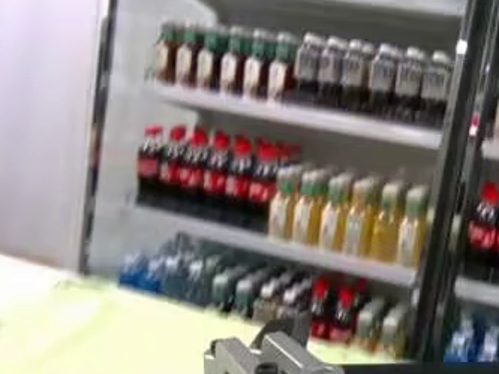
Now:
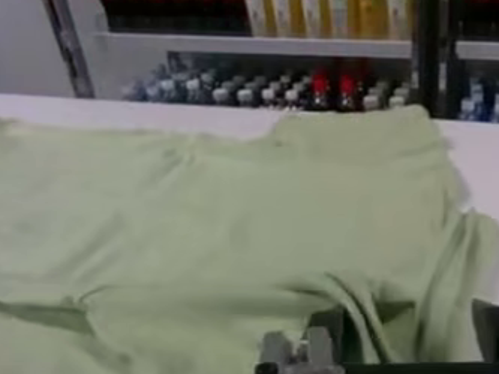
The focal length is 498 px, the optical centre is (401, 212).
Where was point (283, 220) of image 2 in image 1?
out of view
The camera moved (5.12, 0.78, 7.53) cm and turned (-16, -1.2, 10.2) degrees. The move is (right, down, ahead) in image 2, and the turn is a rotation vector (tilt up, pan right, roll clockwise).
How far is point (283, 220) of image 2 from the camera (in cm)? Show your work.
Same point in image 1: out of view, so can't triangulate
Depth by eye ≈ 37.7 cm
